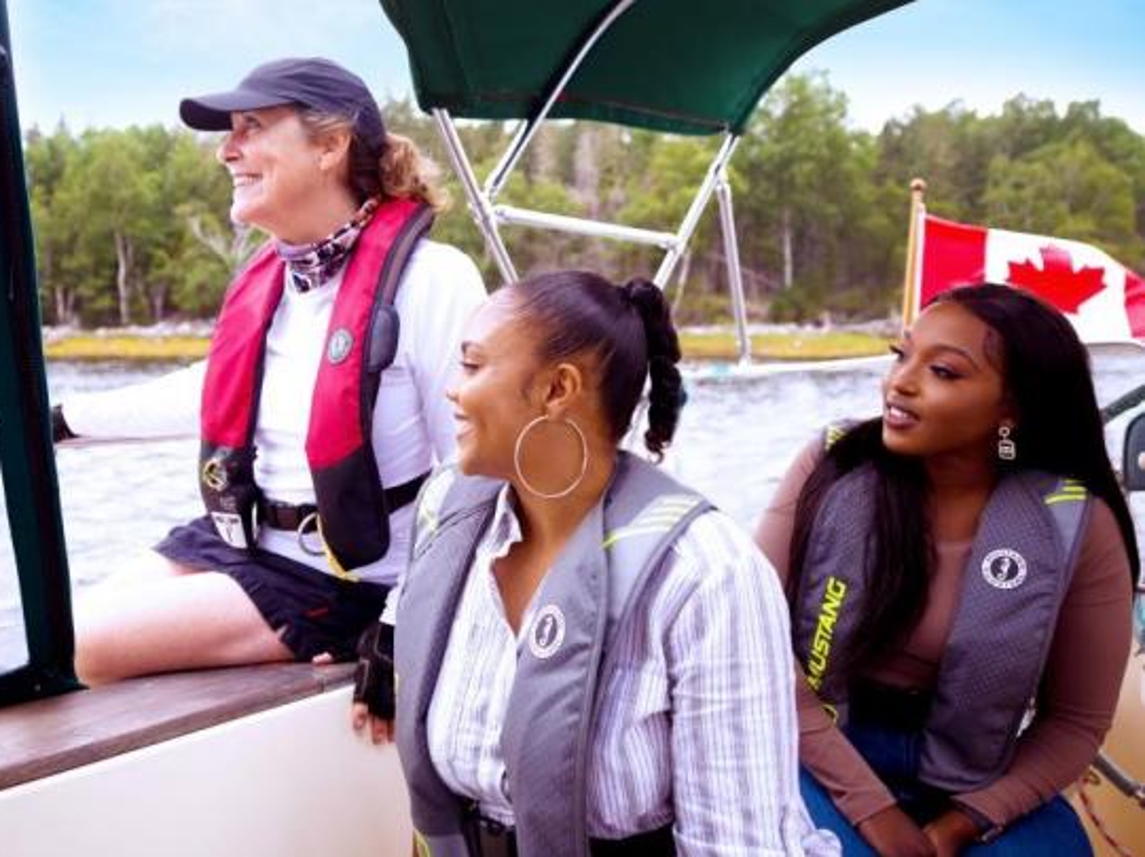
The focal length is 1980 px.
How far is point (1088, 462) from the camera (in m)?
2.595
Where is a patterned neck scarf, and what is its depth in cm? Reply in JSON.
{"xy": [324, 250], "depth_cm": 279.3}
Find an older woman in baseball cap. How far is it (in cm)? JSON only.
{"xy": [299, 394], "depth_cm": 279.3}
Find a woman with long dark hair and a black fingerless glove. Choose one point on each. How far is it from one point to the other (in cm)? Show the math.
Woman with long dark hair: pixel (957, 589), depth ≈ 259.3 cm
Black fingerless glove: pixel (375, 671), depth ≈ 267.8 cm
Difference across the image ≈ 77.0 cm
Depth difference = 267.8 − 259.3 = 8.5 cm
Straight-line distance = √(difference across the image² + depth difference²) = √(77.0² + 8.5²) = 77.5 cm
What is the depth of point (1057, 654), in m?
2.550
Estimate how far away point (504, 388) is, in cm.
217.4
